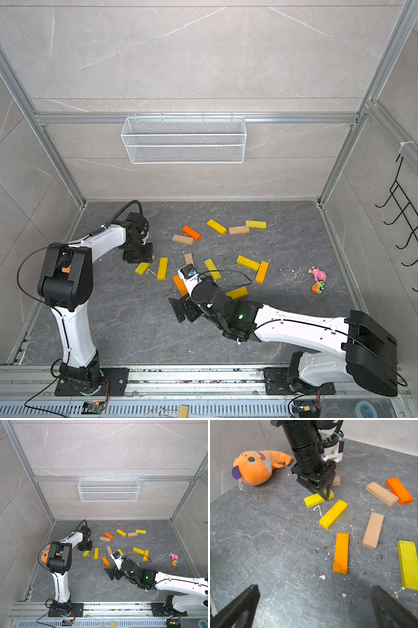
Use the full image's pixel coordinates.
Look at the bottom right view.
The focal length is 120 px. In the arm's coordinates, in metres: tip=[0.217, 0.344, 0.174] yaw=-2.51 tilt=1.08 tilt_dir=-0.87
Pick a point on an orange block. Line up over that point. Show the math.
Orange block: at (342, 552)
Where the gripper would land: (326, 603)
Offset right in the picture ≈ 0.037 m
Offset up in the picture ≈ 0.088 m
Picture right, in the arm's axes = (cos(yaw), sin(yaw)) = (cos(-2.51), sin(-2.51)) = (-0.807, -0.590)
Picture up, in the arm's axes = (-sin(yaw), cos(yaw)) = (0.590, -0.807)
Move = offset right × picture right + offset up × picture up = 0.037 × (-0.807, -0.590) + 0.088 × (0.590, -0.807) = (0.022, -0.093) m
Target = tip + move = (0.217, 0.344) + (0.022, -0.093) = (0.239, 0.251) m
Distance to move = √(0.022² + (-0.093)²) = 0.096 m
Lined up before the move (within 0.02 m)? 0.096 ≥ 0.02, so no
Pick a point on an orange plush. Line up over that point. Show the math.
Orange plush: at (253, 468)
Where the gripper would land: (326, 603)
Offset right in the picture ≈ -0.220 m
Offset up in the picture ≈ 0.339 m
Picture right, in the arm's axes = (cos(yaw), sin(yaw)) = (cos(-2.51), sin(-2.51)) = (-0.807, -0.590)
Picture up, in the arm's axes = (-sin(yaw), cos(yaw)) = (0.590, -0.807)
Move = offset right × picture right + offset up × picture up = -0.220 × (-0.807, -0.590) + 0.339 × (0.590, -0.807) = (0.378, -0.144) m
Target = tip + move = (0.217, 0.344) + (0.378, -0.144) = (0.595, 0.200) m
Distance to move = √(0.378² + (-0.144)²) = 0.404 m
Lined up before the move (within 0.02 m)? 0.404 ≥ 0.02, so no
